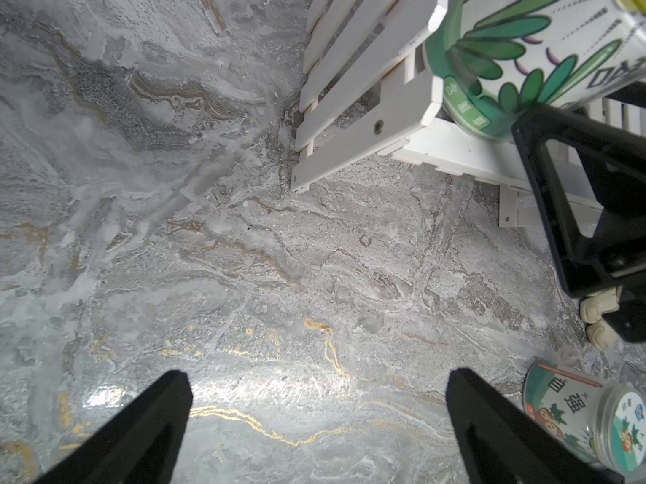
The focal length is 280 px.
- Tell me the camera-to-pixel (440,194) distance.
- Looks like 33.2 cm.
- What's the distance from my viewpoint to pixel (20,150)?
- I'd say 18.3 cm.
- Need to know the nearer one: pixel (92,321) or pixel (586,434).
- pixel (92,321)
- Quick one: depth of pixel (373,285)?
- Close to 29.3 cm.
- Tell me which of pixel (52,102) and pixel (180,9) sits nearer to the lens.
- Pixel (52,102) is closer to the camera.
